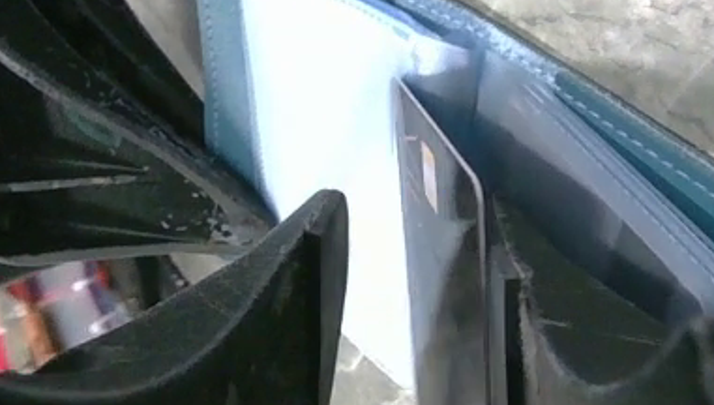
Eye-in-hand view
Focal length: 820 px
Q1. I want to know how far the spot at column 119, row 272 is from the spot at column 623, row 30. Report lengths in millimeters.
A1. Roughly 380 millimeters

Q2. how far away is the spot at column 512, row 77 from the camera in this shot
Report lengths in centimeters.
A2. Roughly 14.2 centimeters

